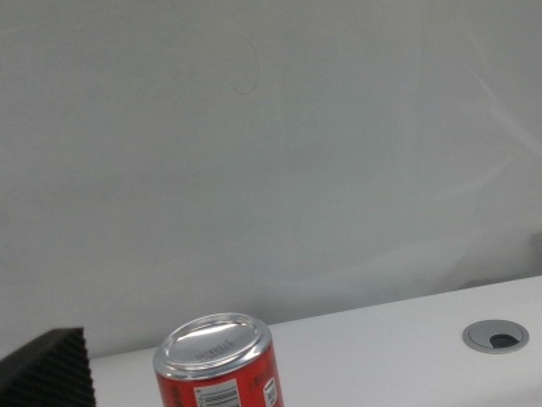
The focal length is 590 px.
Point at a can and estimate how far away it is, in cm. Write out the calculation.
Position in the image: (215, 362)
Endpoints: (161, 394), (277, 374)
Apparent size = √((277 − 161)² + (394 − 374)²) = 118 px
Real size ≈ 5.4 cm
Depth = focal length × real size / apparent size = 590 × 5.4 / 118 = 27.0 cm
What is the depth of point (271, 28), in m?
0.558
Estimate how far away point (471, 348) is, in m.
0.521
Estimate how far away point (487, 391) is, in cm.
45.9
